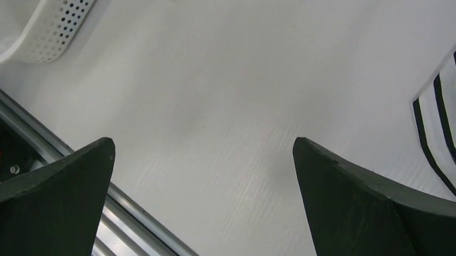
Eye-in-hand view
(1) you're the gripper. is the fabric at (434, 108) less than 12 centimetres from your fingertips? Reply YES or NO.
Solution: NO
